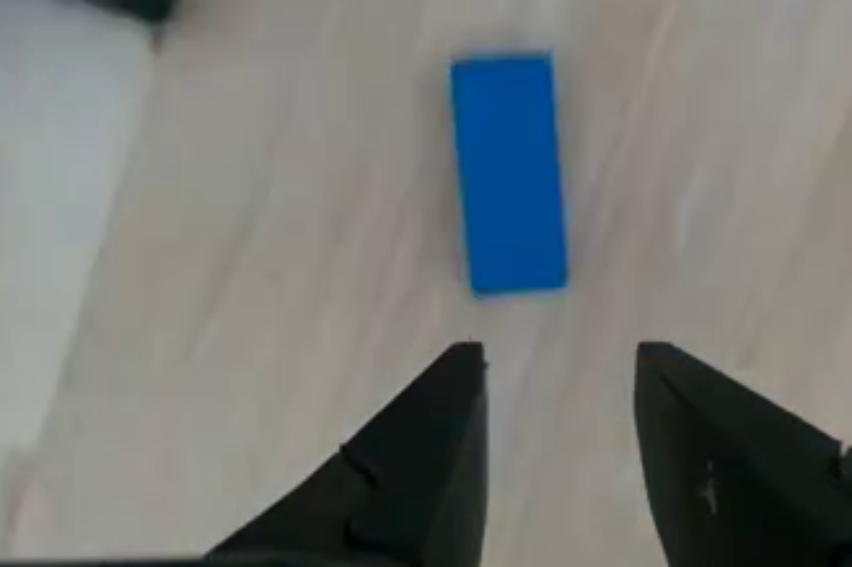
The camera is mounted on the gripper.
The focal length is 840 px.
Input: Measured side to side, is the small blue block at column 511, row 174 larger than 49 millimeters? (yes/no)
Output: no
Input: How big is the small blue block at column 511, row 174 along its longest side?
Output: 4.8 centimeters.
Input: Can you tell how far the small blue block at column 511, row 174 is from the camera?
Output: Its depth is about 16.9 centimeters.
